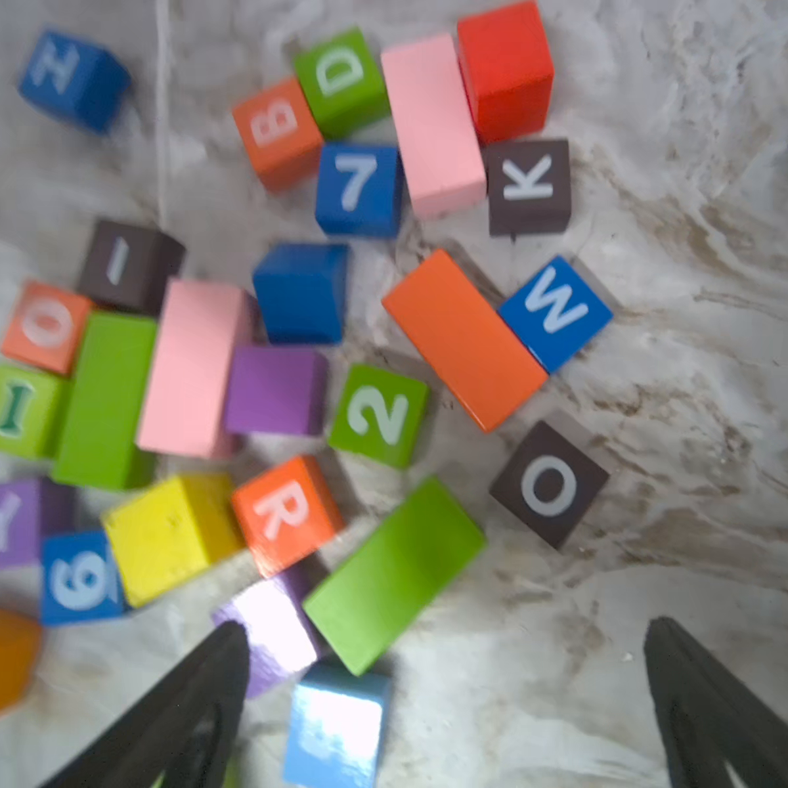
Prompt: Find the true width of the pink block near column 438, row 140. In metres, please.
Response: 0.028 meters

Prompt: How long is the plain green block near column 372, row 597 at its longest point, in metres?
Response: 0.060 meters

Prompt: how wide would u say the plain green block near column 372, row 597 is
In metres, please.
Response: 0.028 meters

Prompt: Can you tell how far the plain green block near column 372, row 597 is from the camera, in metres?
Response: 0.147 meters

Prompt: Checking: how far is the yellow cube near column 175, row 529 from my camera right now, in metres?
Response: 0.139 meters

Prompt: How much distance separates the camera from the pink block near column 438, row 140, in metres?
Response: 0.166 meters

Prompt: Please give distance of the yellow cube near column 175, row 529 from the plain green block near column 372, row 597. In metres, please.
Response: 0.065 meters

